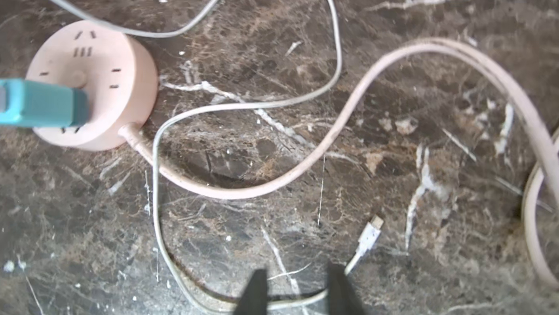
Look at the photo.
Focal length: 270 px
the round pink socket hub @ (91, 58) separation from fingertips (centimeters)	23
